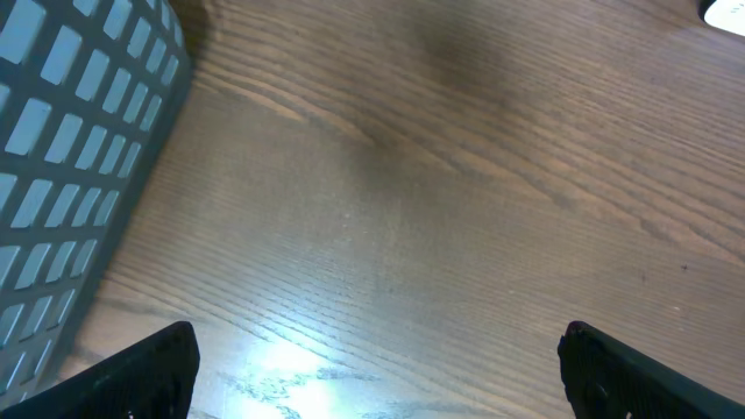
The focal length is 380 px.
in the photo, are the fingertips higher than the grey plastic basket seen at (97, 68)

no

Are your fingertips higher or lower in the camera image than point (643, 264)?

lower

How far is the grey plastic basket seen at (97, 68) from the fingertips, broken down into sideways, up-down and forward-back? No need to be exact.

6 inches left, 2 inches up and 6 inches forward

